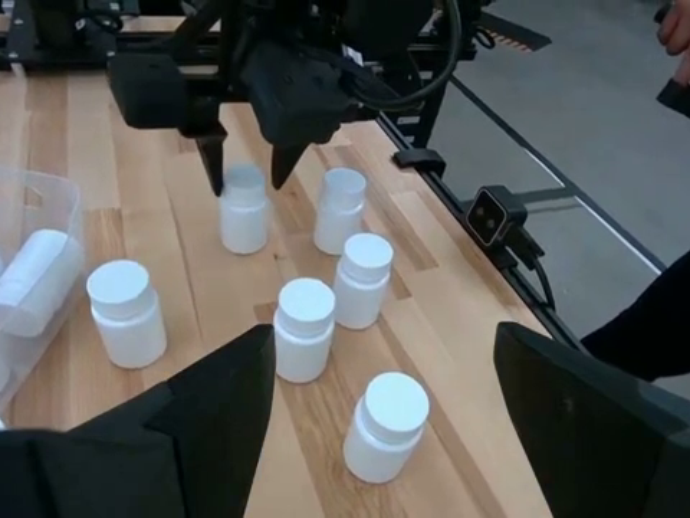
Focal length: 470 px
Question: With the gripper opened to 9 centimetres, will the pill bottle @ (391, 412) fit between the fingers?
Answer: Yes

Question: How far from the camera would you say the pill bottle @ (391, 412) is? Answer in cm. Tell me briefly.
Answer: Around 24.8 centimetres.

